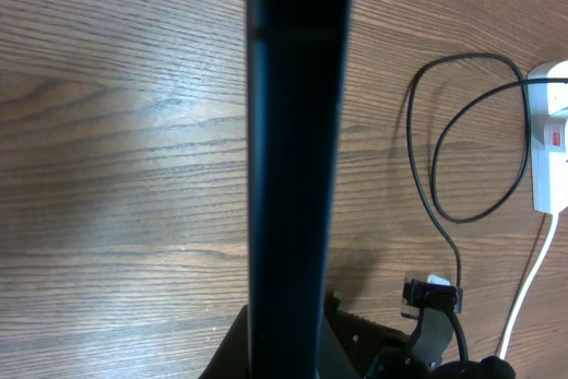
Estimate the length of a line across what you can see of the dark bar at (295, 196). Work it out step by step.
Physical size ≈ 1.1 cm
Endpoints: (249, 196), (332, 196)
Size in pixels = 332 - 249 = 83 px
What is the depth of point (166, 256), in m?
0.299
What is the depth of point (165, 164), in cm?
28.2
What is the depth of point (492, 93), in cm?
42.3
